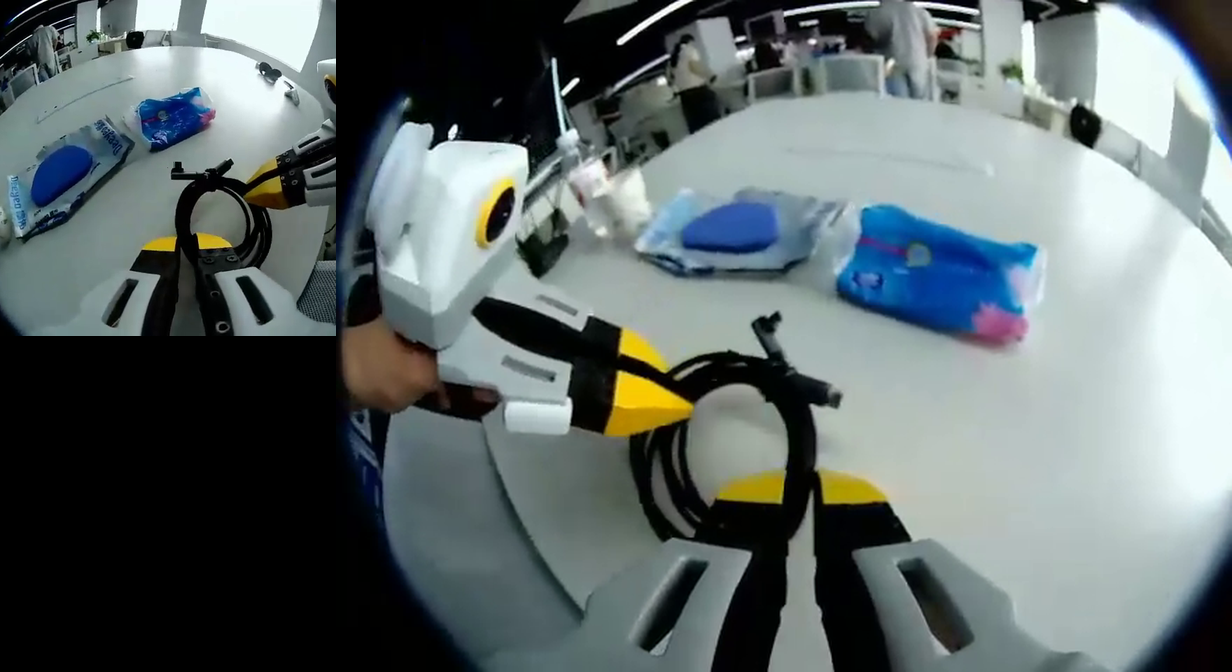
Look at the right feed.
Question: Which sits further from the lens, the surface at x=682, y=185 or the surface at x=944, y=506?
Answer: surface at x=682, y=185

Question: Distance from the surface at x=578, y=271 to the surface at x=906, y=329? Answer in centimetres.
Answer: 40.5

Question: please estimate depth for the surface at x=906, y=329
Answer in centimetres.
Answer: 17.9

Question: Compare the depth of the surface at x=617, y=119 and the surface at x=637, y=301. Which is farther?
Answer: surface at x=617, y=119

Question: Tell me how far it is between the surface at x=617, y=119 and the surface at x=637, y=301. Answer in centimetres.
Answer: 497.6

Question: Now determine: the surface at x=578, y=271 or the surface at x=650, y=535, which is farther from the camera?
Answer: surface at x=578, y=271

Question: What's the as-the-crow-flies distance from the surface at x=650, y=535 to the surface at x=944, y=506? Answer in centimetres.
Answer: 16.1

